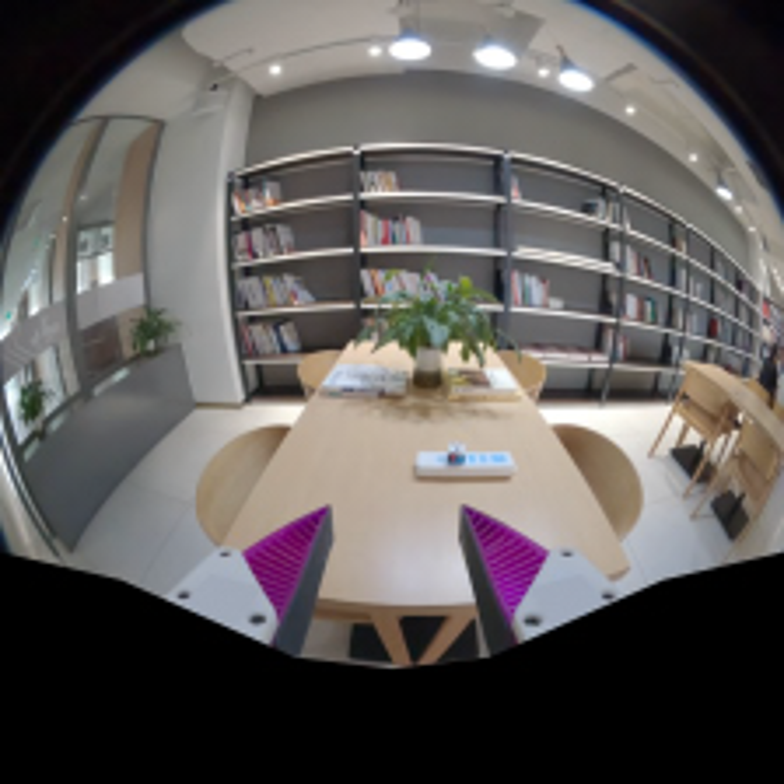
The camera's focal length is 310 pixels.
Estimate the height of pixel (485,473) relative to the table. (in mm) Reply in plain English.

It's 18 mm up.

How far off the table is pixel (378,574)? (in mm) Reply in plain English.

It's 0 mm up.

